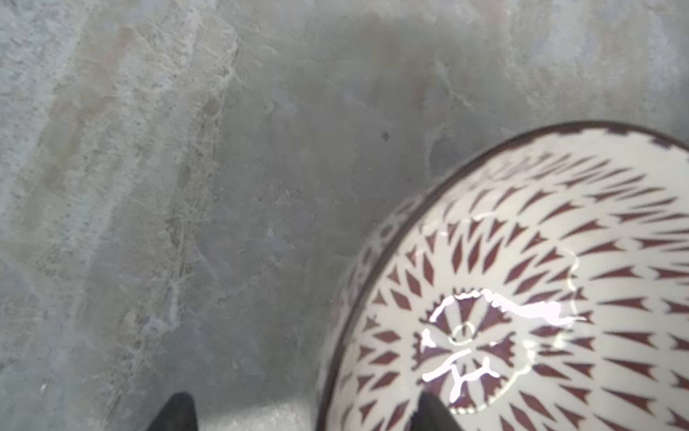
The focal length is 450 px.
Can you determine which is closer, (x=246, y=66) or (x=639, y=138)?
(x=639, y=138)

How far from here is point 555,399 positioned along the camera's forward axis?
144 mm

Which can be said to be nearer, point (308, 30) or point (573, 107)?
point (308, 30)

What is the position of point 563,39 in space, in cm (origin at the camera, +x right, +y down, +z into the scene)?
(7.5, -5.7, 15.6)

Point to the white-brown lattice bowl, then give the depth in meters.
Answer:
[611, 303], 0.137 meters

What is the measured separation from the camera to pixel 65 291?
0.116 meters

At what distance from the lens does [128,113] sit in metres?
0.116

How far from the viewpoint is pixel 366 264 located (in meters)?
0.089

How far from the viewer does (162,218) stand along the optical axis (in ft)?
0.399

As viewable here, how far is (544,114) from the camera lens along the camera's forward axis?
156 millimetres

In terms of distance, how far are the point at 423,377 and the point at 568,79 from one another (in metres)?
0.105

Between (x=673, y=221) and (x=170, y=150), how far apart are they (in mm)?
127

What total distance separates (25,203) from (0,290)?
2.2cm

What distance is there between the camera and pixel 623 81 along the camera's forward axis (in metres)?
0.165

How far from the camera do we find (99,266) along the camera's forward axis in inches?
4.65

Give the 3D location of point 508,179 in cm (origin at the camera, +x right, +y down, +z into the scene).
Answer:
(3.8, -0.9, 11.0)

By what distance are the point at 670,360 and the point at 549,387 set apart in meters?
0.031

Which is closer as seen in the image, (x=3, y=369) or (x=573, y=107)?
(x=3, y=369)
